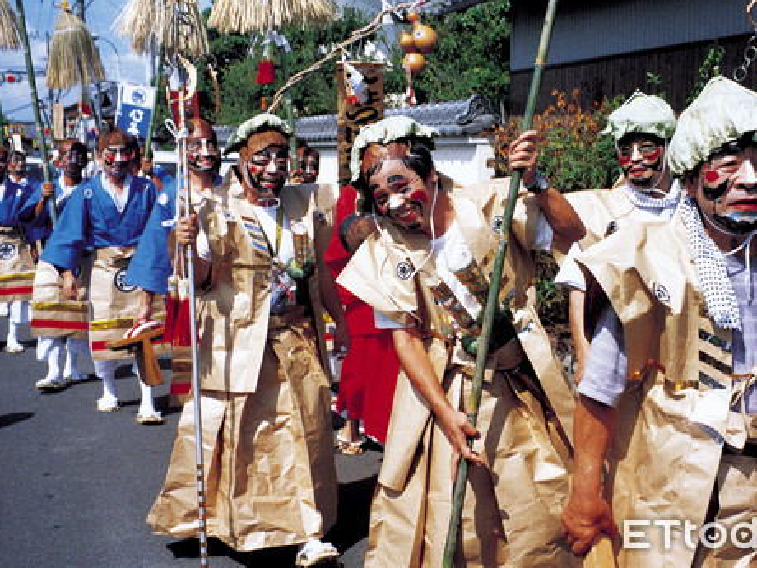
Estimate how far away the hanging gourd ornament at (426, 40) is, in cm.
688.9
